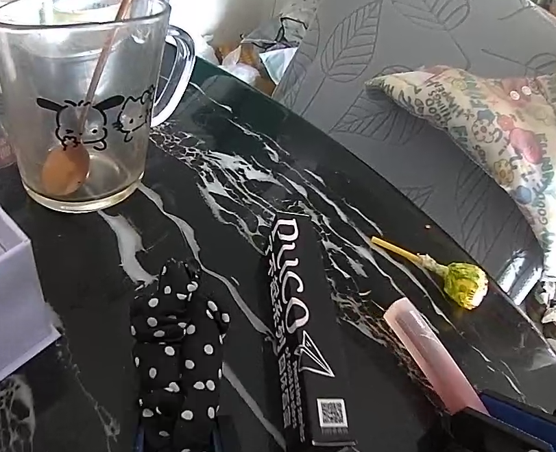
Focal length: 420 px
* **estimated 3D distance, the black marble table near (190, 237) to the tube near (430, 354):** 13.7 centimeters
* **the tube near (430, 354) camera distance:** 19.2 centimeters
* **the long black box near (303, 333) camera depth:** 16.3 centimeters
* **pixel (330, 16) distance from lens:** 50.7 centimeters
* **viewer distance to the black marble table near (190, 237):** 22.1 centimeters
